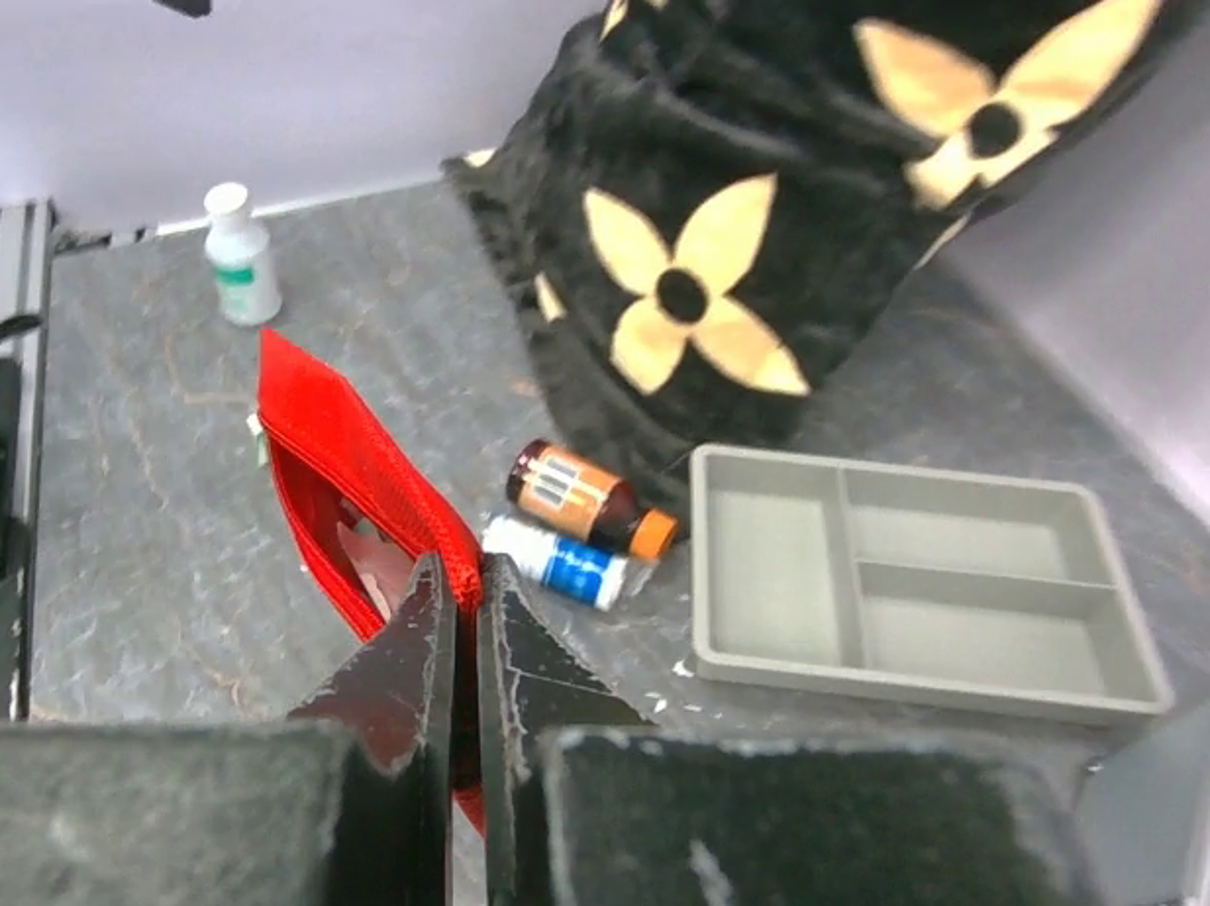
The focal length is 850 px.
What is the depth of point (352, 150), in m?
0.804
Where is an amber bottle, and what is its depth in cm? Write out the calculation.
Position in the image: (573, 495)
Endpoints: (513, 465), (669, 543)
Apparent span = √((669 - 513)² + (543 - 465)²) = 174 px
True span ≈ 10.1 cm
Distance from the camera = focal length · true span / apparent span = 850 · 10.1 / 174 = 49.3 cm
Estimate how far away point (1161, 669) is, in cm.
42.5
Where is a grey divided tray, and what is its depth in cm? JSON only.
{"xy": [903, 583], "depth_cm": 48.5}
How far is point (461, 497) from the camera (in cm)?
54.5
